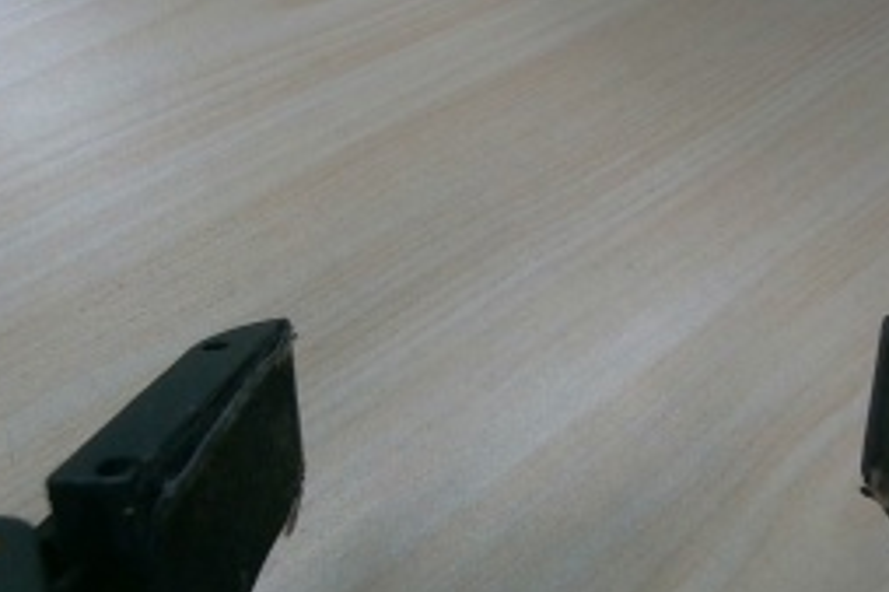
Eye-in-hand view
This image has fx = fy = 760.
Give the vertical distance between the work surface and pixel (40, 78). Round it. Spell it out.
Zero centimetres
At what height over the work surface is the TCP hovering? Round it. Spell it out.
Three centimetres
